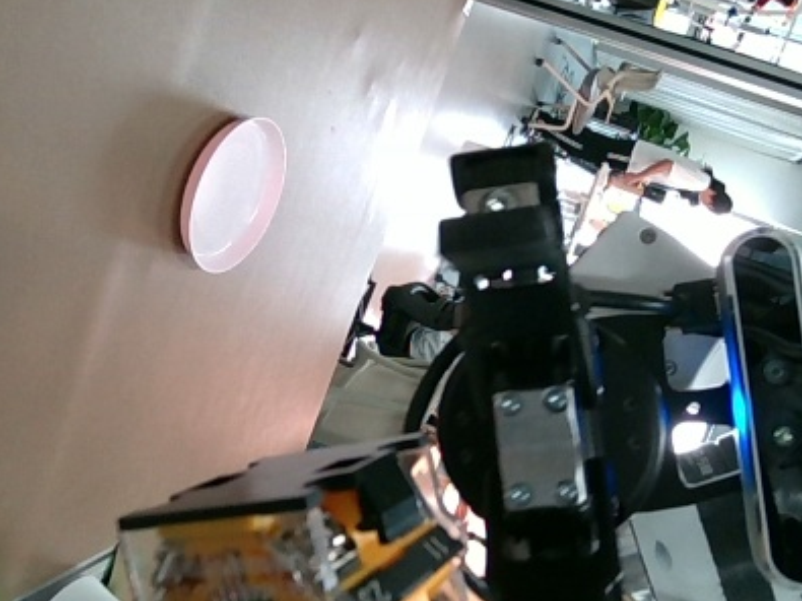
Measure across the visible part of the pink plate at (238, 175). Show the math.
Actual size ≈ 18.0 cm
Edge pixels: (204, 269), (260, 119)
Apparent size = √((260 - 204)² + (269 - 119)²) = 160 px
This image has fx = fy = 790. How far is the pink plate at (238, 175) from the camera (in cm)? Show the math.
Distance from the camera = focal length × actual size / apparent size = 790 × 18.0 / 160 = 88.9 cm
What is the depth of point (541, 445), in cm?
16.8
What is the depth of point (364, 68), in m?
1.115
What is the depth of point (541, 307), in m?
0.165
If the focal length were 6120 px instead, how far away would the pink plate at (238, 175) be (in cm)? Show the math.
Distance from the camera = focal length × actual size / apparent size = 6120 × 18.0 / 160 = 688.5 cm
